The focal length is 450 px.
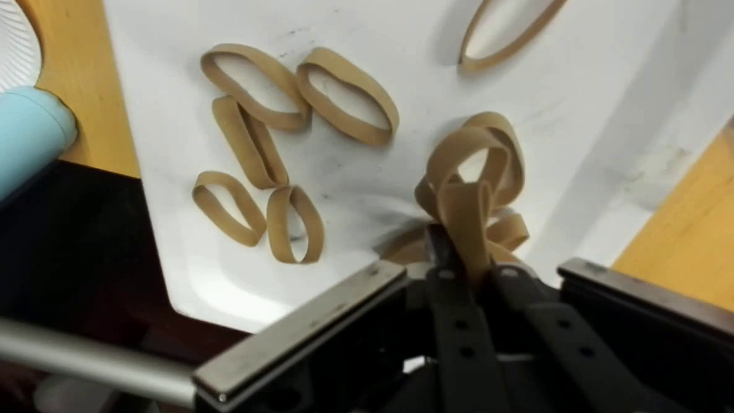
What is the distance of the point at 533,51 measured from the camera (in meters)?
0.185

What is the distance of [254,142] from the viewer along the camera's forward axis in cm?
24.0

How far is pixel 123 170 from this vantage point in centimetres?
49.2

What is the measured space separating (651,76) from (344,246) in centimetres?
18.0

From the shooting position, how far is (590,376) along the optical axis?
7.9cm

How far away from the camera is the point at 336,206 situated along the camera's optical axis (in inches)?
10.29

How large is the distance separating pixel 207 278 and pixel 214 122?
0.138m

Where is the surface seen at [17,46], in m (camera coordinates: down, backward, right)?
(-0.142, -0.410, -0.310)

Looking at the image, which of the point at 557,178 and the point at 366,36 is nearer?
the point at 366,36

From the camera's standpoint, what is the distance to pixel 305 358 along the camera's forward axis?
3.69 inches

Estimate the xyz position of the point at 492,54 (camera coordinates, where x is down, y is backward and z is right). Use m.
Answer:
(-0.064, -0.189, 0.052)

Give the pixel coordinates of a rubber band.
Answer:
(466,218)

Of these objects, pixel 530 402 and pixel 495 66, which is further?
pixel 495 66

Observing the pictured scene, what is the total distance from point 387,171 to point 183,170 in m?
0.120

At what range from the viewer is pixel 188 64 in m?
0.219

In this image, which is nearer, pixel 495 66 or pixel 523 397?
pixel 523 397

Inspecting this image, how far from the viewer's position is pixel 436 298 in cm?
11.2

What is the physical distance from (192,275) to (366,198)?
0.158m
